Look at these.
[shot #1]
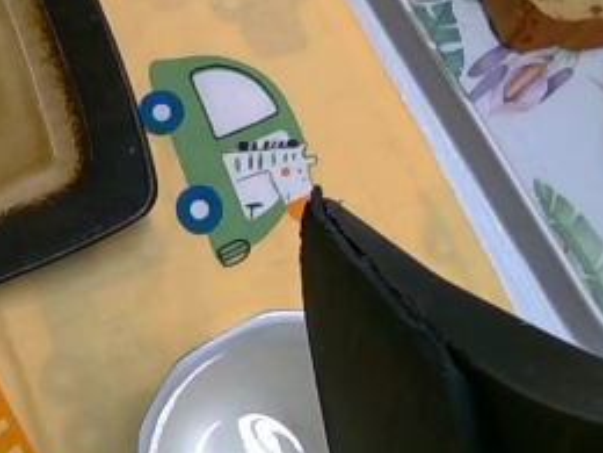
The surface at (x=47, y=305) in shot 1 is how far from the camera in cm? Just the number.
33.7

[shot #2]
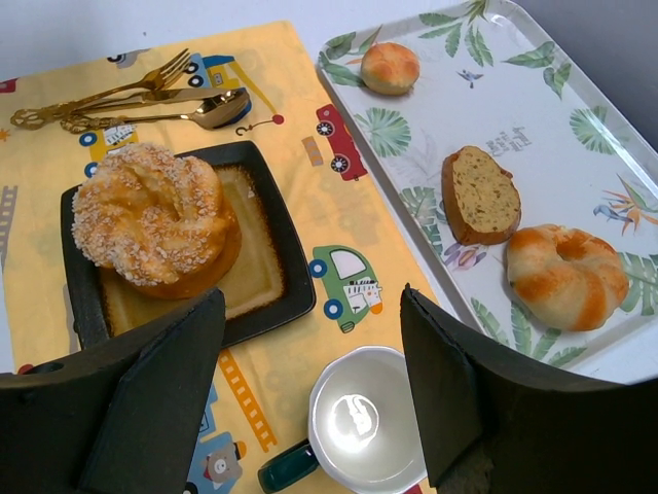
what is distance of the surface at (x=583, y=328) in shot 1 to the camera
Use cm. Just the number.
37.1

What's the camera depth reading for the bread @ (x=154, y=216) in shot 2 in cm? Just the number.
32.2

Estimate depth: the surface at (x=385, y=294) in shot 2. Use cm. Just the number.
38.4

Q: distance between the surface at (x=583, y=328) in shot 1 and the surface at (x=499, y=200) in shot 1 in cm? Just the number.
5.6

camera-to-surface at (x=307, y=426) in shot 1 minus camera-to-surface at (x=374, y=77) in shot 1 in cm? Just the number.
-5.9

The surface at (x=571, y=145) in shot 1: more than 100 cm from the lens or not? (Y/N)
N

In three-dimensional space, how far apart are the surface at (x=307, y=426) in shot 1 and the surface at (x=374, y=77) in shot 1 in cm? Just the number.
14.4

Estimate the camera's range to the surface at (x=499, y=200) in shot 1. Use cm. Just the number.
37.7

